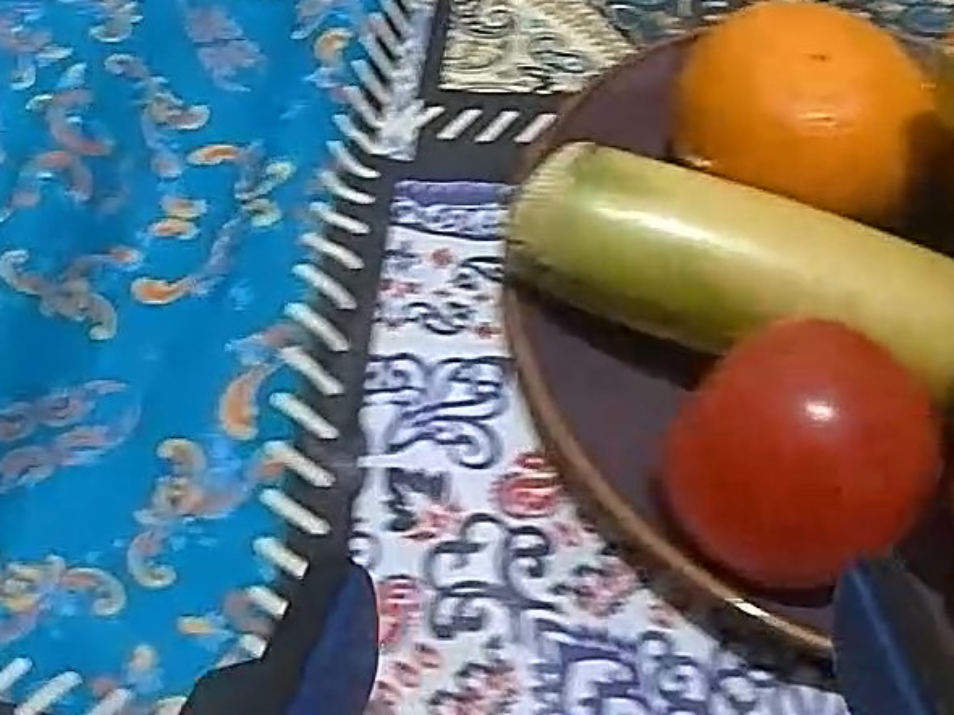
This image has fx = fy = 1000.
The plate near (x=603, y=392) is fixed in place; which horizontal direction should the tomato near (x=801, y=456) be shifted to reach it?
left
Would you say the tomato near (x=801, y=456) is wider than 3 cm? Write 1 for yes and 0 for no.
1
